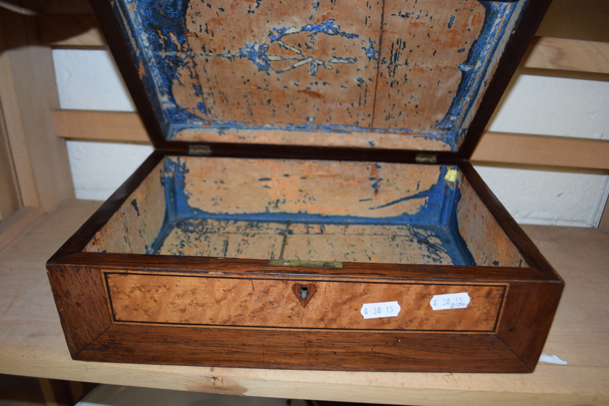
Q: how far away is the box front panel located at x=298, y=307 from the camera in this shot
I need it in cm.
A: 31.1 cm
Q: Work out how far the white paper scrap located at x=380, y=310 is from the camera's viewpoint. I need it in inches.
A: 12.2 in
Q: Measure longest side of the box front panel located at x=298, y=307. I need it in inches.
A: 10.0 in
